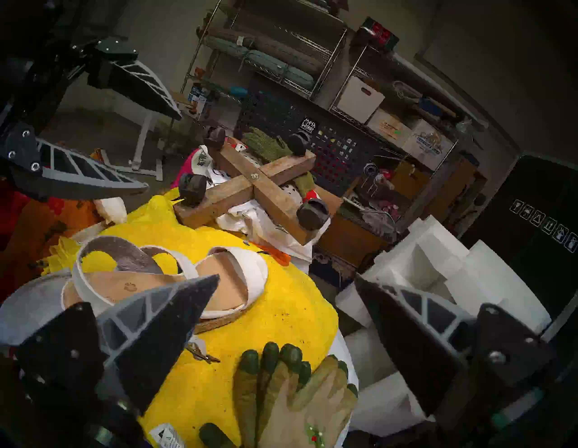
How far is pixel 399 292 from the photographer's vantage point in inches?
3.19

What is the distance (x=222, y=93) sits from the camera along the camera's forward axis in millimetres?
2062

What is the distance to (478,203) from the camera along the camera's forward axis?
7.805 ft

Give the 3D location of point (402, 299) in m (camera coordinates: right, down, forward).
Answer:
(0.043, 0.030, 0.076)

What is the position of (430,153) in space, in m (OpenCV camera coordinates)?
(1.341, -0.606, 1.895)

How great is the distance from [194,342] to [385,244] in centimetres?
182.0

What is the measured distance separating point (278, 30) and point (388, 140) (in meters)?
1.475

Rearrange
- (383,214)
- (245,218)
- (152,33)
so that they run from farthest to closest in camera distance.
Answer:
(152,33) > (383,214) > (245,218)

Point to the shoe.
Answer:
(162, 281)

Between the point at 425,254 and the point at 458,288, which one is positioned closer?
the point at 458,288

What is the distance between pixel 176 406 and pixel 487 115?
3130mm

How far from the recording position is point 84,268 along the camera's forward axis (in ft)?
0.654

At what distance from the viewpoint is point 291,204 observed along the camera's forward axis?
401mm

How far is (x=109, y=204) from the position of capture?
32.8 cm

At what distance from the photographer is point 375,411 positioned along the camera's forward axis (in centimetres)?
61.4

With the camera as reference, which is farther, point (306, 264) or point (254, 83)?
point (254, 83)

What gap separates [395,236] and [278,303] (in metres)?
1.766

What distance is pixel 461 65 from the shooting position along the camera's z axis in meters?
1.771
